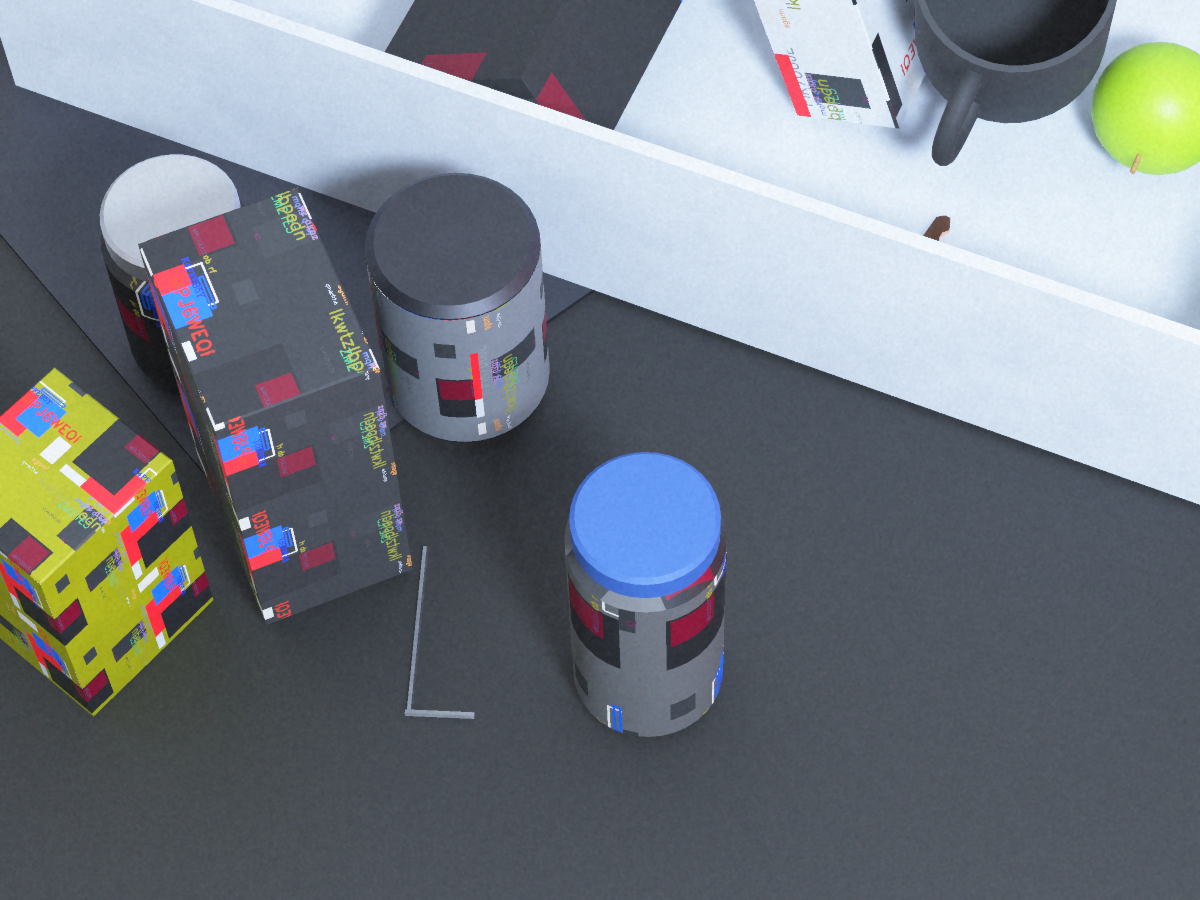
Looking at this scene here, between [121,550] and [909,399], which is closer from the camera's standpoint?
[121,550]

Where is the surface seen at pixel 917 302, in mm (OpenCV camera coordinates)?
(135, -63, 1270)

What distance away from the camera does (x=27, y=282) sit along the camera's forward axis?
138.5 cm

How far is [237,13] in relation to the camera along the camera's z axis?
130.6 cm

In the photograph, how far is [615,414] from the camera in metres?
1.343

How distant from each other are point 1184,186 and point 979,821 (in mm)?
334

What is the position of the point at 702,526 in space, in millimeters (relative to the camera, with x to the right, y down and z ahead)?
(39, 29, 1152)

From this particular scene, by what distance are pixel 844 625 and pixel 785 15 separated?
281mm

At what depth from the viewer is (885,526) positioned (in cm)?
131.1

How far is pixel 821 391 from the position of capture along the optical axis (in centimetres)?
134.6

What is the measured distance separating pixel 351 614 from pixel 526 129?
222 mm

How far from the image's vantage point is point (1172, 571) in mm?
1297

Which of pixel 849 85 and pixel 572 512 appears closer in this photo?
pixel 572 512

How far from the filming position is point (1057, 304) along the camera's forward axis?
1.228 metres

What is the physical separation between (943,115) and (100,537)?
15.99 inches

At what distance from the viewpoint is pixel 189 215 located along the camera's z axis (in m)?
1.273
